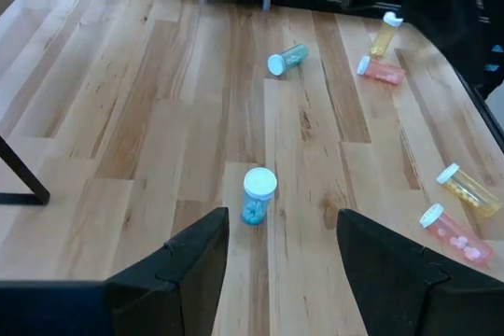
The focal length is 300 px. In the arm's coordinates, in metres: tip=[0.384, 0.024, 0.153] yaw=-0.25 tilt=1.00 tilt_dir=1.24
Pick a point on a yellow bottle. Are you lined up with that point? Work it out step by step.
Yellow bottle: pixel (393, 22)
Going straight down, the gripper lands at: (250, 317)
Error right in the image ≈ 0.192 m
Error up in the image ≈ 0.373 m
Image right, in the arm's axes = (cos(yaw), sin(yaw)) = (cos(-0.25), sin(-0.25)) = (0.969, -0.247)
Image up, in the arm's axes = (-sin(yaw), cos(yaw)) = (0.247, 0.969)
Move = error right · image right + error up · image up = 0.192 · (0.969, -0.247) + 0.373 · (0.247, 0.969) = (0.278, 0.314) m
Target = tip + move = (0.384, 0.024) + (0.278, 0.314) = (0.662, 0.338) m
Distance to move = √(0.278² + 0.314²) = 0.419 m
Lined up (within 0.02 m)? 0.419 ≥ 0.02, so no
